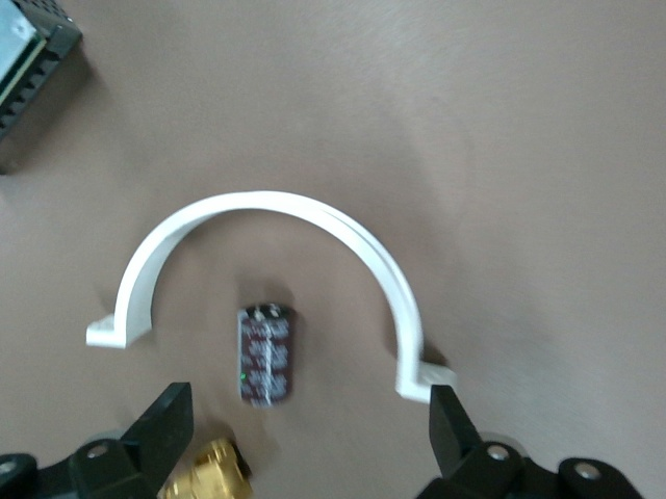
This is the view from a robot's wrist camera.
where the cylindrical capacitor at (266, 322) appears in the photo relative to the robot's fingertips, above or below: above
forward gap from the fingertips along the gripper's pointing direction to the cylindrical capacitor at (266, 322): 4 centimetres
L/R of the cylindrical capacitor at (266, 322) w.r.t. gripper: left
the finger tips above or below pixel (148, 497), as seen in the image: above
